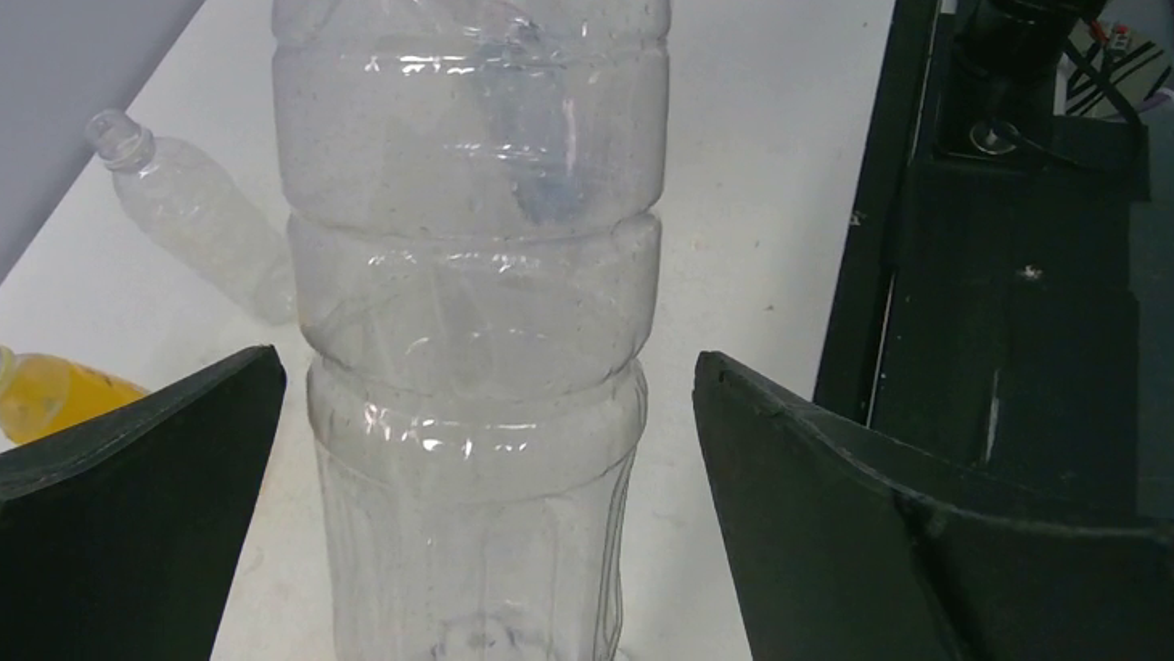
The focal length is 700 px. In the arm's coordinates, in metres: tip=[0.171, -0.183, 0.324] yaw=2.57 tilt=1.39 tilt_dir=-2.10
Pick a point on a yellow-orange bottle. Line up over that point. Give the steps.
Yellow-orange bottle: at (42, 394)
Where the gripper would land: (485, 362)
Error right in the image ≈ -0.265 m
Error up in the image ≈ 0.058 m, ignoring height (the point only appears below the landing spot because of the viewpoint)
Image right, in the arm's axes = (cos(yaw), sin(yaw)) = (cos(2.57), sin(2.57)) = (-0.841, 0.541)
Image up, in the arm's axes = (-sin(yaw), cos(yaw)) = (-0.541, -0.841)
Move = error right × image right + error up × image up = -0.265 × (-0.841, 0.541) + 0.058 × (-0.541, -0.841) = (0.191, -0.192) m
Goal = tip + move = (0.171, -0.183) + (0.191, -0.192) = (0.362, -0.375) m
Length of the move = √(0.191² + (-0.192)²) = 0.271 m
Lined up already (within 0.02 m)? 0.271 ≥ 0.02, so no
